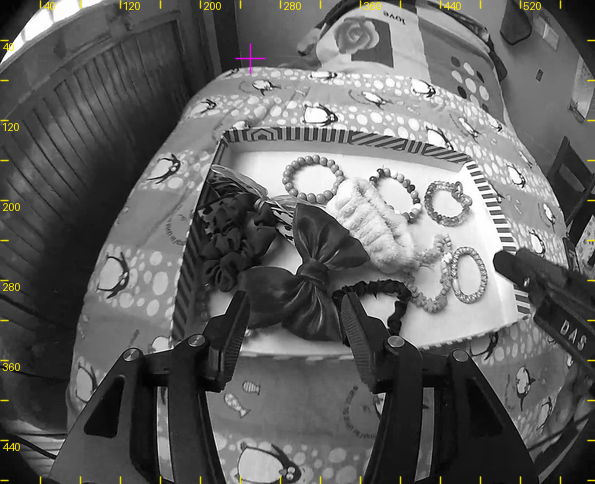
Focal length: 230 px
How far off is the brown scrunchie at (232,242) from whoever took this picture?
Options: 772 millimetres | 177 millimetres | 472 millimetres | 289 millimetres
177 millimetres
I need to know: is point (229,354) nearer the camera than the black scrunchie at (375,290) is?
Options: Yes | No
Yes
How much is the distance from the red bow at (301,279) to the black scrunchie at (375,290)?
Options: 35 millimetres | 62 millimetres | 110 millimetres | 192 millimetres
62 millimetres
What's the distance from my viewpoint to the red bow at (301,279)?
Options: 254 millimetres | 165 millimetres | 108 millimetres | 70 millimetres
165 millimetres
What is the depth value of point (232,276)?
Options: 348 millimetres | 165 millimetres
165 millimetres
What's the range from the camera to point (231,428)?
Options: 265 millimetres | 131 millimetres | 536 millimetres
131 millimetres
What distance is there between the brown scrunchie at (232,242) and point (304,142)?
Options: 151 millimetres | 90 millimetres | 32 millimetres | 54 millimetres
151 millimetres
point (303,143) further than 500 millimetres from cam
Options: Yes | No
No
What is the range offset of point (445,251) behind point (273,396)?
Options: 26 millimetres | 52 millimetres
52 millimetres
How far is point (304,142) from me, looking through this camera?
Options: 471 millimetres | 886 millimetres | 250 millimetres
250 millimetres
